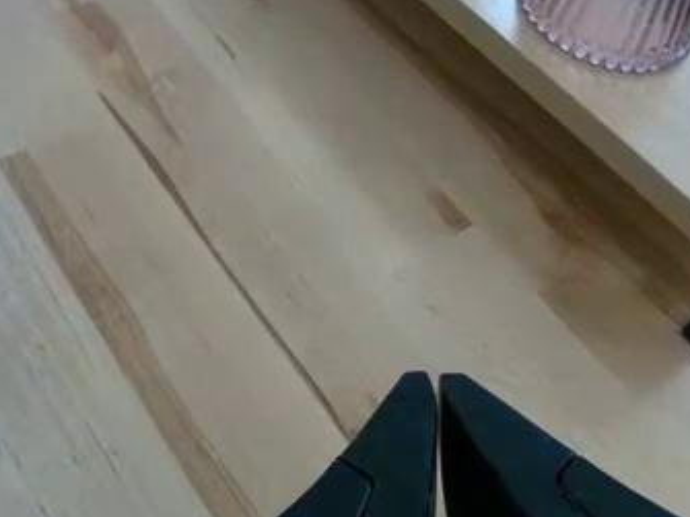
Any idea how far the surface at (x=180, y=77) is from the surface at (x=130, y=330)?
The distance of the surface at (x=180, y=77) from the surface at (x=130, y=330) is about 0.114 m.
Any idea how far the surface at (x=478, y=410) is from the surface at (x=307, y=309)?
The distance of the surface at (x=478, y=410) from the surface at (x=307, y=309) is about 0.137 m.
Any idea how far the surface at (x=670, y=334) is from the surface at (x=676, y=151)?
The distance of the surface at (x=670, y=334) from the surface at (x=676, y=151) is about 0.064 m.
